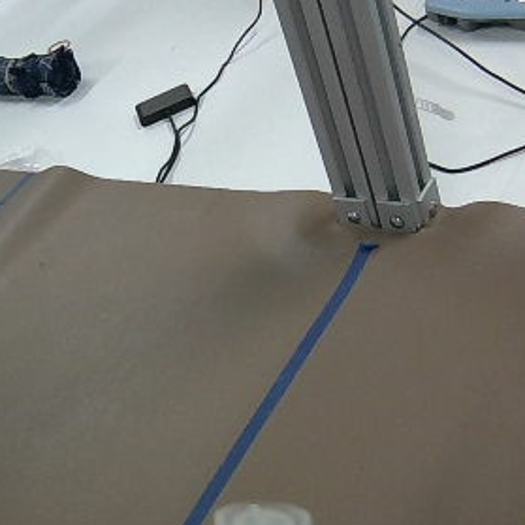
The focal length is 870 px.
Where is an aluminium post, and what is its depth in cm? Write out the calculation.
Location: (337, 32)
Opposite edges: (286, 48), (393, 18)
Span in pixels = sqrt((393 - 286)**2 + (48 - 18)**2) = 111 px
Real span ~ 6.6 cm
Distance = focal length * real span / span in pixels = 870 * 6.6 / 111 = 51.7 cm
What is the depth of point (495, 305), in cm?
51.9
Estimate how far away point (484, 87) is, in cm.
88.2
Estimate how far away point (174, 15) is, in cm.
132.1
